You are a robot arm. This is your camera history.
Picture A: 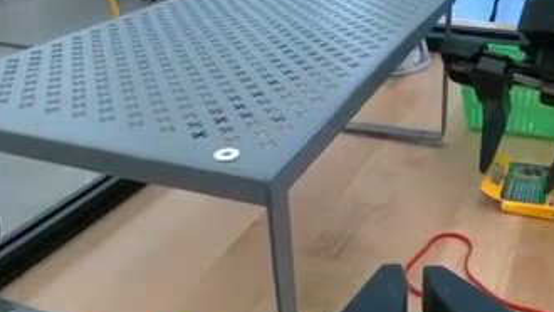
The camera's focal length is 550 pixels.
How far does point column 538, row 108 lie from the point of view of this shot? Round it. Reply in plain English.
Approximately 19 in.
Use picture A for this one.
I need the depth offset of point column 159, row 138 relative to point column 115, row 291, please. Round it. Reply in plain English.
Estimated -5 in.
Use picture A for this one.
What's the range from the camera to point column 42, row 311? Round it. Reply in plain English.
Roughly 14 in from the viewpoint.
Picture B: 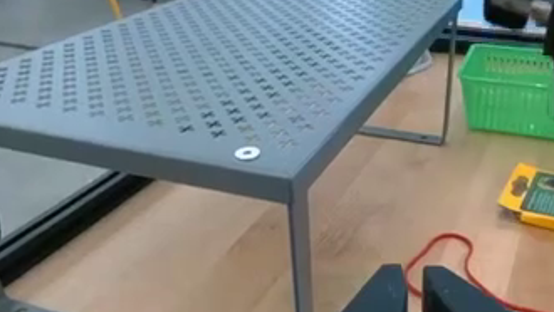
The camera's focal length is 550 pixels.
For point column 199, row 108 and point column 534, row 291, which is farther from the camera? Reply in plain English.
Point column 534, row 291 is deeper.
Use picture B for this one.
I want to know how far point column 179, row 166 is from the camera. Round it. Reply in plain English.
Roughly 9 in from the viewpoint.
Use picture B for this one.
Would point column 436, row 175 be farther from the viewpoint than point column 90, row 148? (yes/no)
Yes
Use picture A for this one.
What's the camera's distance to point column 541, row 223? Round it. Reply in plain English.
The camera is 15 in from point column 541, row 223.
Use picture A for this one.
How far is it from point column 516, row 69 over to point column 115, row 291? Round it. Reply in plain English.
Around 13 in.
